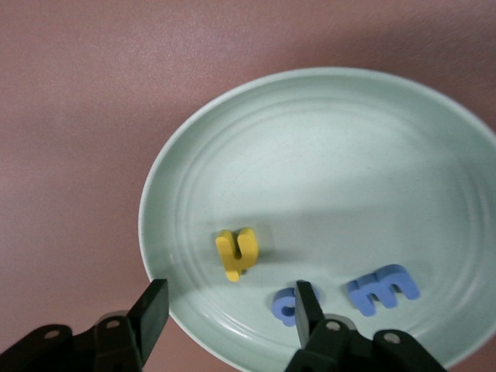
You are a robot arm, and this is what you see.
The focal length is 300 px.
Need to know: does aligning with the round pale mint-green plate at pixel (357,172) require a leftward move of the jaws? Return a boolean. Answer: false
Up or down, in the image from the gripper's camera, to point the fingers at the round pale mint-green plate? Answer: up
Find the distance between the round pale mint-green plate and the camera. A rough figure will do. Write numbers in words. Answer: one hundred sixty millimetres
